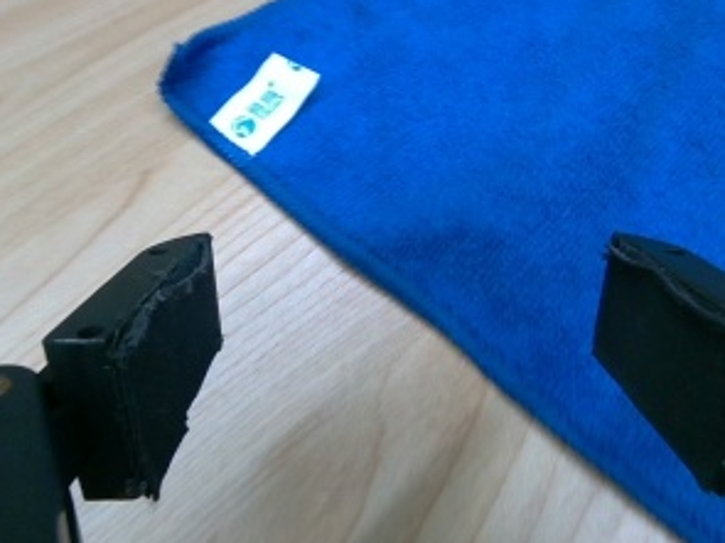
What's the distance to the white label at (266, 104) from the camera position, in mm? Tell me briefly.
Relative to the camera, the white label at (266, 104) sits at a depth of 178 mm.

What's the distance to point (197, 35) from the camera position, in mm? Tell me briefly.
Relative to the camera, point (197, 35) sits at a depth of 188 mm.

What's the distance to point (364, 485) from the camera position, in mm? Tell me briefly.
Relative to the camera, point (364, 485) sits at a depth of 120 mm.

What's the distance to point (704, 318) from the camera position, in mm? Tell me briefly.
Relative to the camera, point (704, 318) sits at a depth of 76 mm.

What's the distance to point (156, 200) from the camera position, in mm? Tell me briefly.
Relative to the camera, point (156, 200) sits at a depth of 159 mm.

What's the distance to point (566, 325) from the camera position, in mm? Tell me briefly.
Relative to the camera, point (566, 325) sits at a depth of 139 mm.

